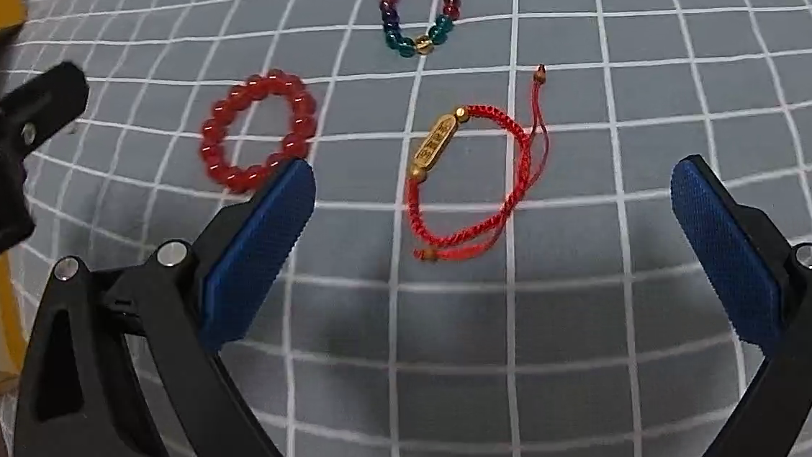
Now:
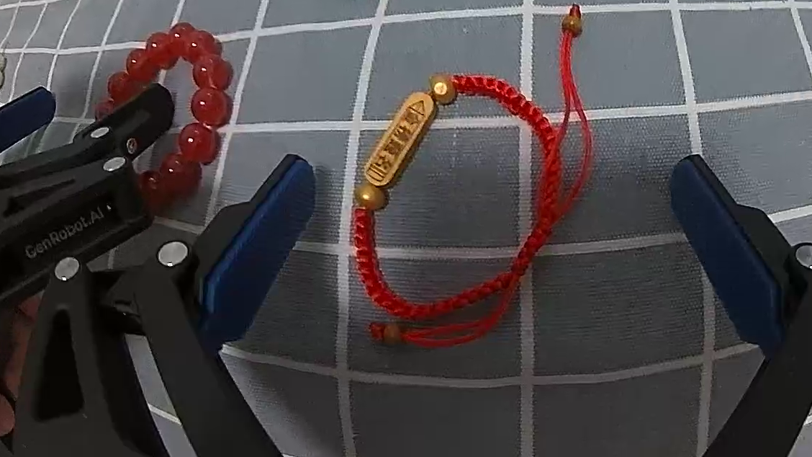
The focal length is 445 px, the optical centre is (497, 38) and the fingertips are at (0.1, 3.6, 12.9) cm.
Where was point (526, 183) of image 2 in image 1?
[510, 167]
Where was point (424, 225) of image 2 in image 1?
[449, 191]
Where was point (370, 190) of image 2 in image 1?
[417, 170]
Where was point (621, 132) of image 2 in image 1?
[566, 138]
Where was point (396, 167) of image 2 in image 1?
[433, 156]
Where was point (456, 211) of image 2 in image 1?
[468, 183]
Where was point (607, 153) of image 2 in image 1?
[558, 150]
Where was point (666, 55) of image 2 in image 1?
[599, 94]
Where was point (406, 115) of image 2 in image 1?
[439, 127]
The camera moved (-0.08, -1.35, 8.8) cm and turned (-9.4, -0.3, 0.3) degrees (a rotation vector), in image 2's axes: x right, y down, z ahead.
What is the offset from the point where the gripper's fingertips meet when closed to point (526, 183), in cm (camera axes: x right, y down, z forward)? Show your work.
Match in image 1: (510, 167)
Lens distortion: small
Corrected for the turn = (510, 167) rotated by (9.4, 0.3, -0.3) degrees = (512, 91)
Parallax in y = 91 - 183 = -92 px
Pixels from centre = 91 - 38 = 53 px
Depth = (focal length * move down - pixels from centre * move ahead) / parallax = (445 * (-1.35) - 53 * 8.8) / (-92) = (-600.75 - 466.4) / (-92) = -1067.15 / (-92) = 11.6 cm
Right of the camera = (x - centre x) * depth / focal length = (526 - 497) * 11.6 / 445 = 0.8 cm
Down from the camera = (y - centre y) * depth / focal length = (183 - 38) * 11.6 / 445 = 3.8 cm
Offset = (right, down, depth) - fingertips = (0.8, 3.8, 11.6) - (0.1, 3.6, 12.9) = (0.7, 0.2, -1.3) cm
Between the fingers? yes
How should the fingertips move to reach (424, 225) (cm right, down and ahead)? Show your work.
Match in image 1: (449, 191)
Lens distortion: small
Corrected for the turn = (449, 191) rotated by (9.4, 0.3, -0.3) degrees = (454, 113)
Parallax in y = 113 - 225 = -112 px
Pixels from centre = 113 - 38 = 75 px
Depth = (focal length * move down - pixels from centre * move ahead) / parallax = (445 * (-1.35) - 75 * 8.8) / (-112) = (-600.75 - 660) / (-112) = -1260.75 / (-112) = 11.3 cm
Right of the camera ~ -2.0 cm
Down from the camera ~ 5.1 cm
Offset = (right, down, depth) - fingertips = (-2.0, 5.1, 11.3) - (0.1, 3.6, 12.9) = (-2.1, 1.5, -1.6) cm
Between the fingers? maybe
